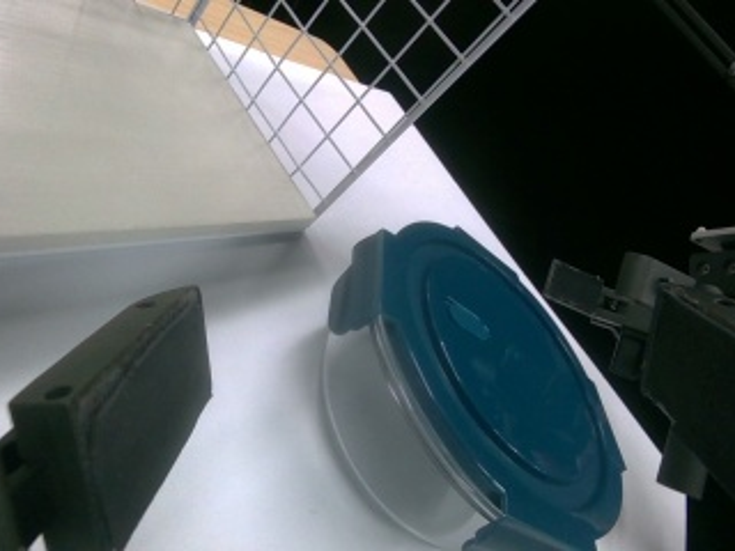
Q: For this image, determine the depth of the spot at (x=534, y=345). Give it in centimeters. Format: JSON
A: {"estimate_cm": 23.2}
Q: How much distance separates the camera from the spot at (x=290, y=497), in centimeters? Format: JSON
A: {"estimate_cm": 18.1}
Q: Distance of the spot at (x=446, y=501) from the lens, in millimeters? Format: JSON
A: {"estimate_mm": 177}
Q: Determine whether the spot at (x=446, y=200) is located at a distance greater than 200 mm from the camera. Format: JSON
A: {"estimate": true}
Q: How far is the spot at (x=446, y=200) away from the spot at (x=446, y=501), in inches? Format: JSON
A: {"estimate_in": 13.2}
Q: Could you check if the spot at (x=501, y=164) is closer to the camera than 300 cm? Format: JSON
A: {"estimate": true}
